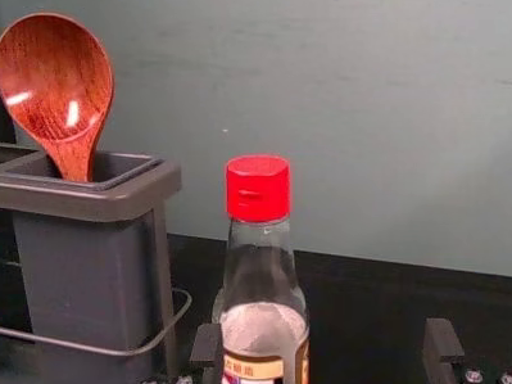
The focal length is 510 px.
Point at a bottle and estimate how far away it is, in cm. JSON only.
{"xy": [262, 307], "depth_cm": 23.7}
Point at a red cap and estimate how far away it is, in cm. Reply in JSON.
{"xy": [257, 176], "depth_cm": 21.4}
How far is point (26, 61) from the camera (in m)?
0.269
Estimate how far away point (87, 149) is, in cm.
26.5
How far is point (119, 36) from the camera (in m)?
0.832
